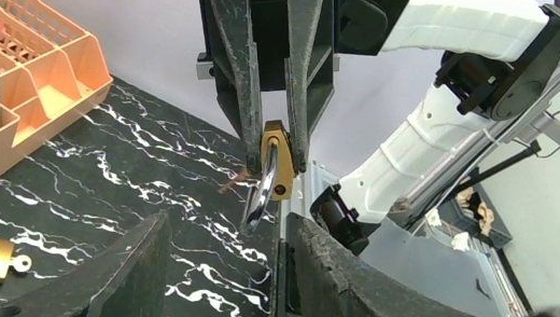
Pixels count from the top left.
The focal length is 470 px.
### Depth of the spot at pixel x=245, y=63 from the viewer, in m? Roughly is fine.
about 0.20 m

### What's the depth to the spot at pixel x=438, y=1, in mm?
about 387 mm

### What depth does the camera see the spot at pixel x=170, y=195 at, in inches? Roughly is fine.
about 26 in

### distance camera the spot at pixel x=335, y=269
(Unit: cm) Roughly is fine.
about 10 cm

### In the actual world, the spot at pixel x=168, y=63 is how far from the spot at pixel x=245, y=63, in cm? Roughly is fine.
about 67 cm

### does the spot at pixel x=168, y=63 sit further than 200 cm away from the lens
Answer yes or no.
no

